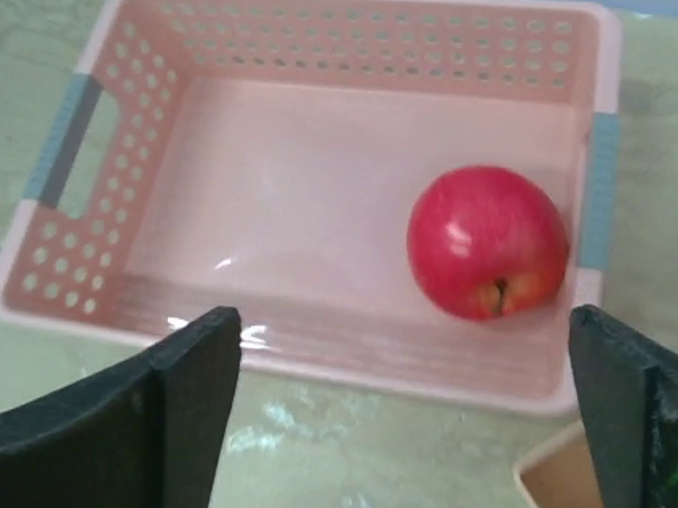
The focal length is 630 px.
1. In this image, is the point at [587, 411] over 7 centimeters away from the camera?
Yes
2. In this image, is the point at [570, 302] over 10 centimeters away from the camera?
Yes
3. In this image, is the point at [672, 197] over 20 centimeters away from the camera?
Yes
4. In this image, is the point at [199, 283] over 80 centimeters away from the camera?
No
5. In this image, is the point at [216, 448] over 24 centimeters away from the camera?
No
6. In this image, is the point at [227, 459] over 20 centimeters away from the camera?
Yes
